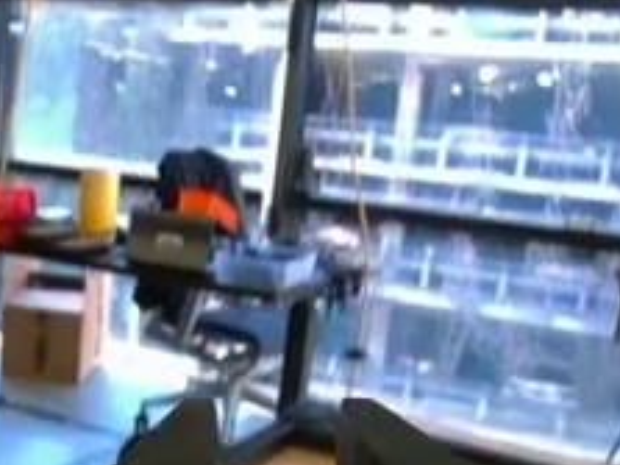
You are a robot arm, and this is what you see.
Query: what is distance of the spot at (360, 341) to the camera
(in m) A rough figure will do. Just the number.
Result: 3.4
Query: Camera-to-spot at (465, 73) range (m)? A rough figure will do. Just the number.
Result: 3.2
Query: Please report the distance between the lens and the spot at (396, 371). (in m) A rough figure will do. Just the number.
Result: 3.3
